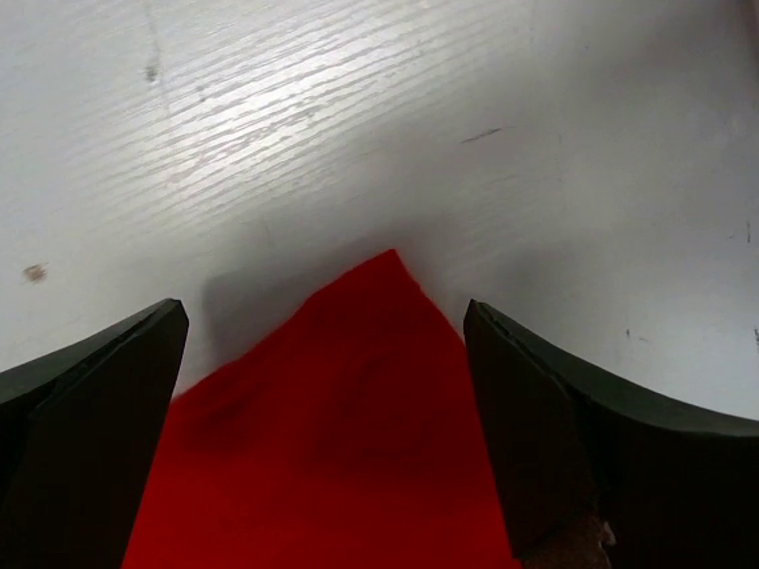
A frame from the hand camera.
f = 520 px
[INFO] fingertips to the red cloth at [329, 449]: 5.2 cm.
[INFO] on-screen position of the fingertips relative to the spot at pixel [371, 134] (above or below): Below.
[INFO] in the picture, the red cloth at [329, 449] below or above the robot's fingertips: Below.
